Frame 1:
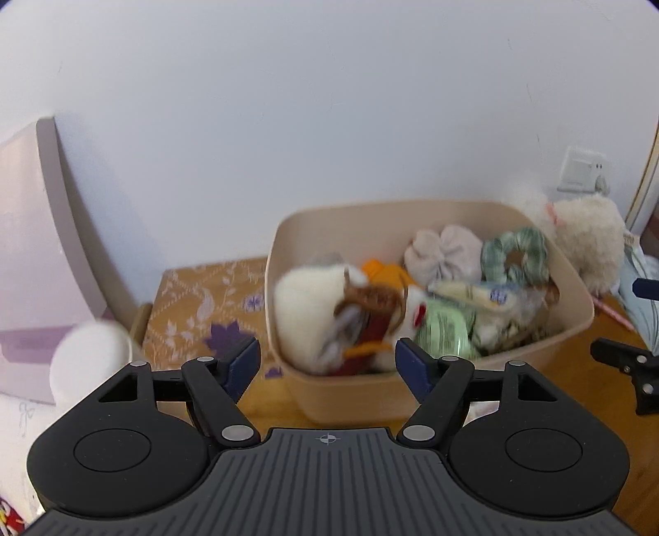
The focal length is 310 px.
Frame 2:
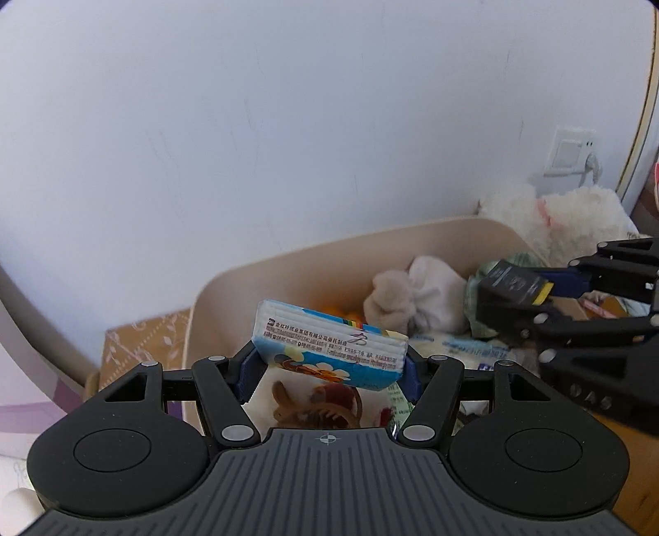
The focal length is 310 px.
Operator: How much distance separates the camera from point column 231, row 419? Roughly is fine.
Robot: It's 7 centimetres away.
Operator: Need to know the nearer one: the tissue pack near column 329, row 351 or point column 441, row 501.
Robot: That's point column 441, row 501.
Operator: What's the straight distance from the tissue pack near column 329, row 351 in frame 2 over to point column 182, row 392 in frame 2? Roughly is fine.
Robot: About 6 centimetres, straight-line.
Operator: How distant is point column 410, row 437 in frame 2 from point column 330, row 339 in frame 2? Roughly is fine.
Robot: It's about 6 centimetres.
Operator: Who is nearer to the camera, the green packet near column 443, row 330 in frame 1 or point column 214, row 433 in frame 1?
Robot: Point column 214, row 433 in frame 1 is the nearer one.
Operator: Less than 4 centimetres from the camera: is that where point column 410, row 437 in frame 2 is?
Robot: no
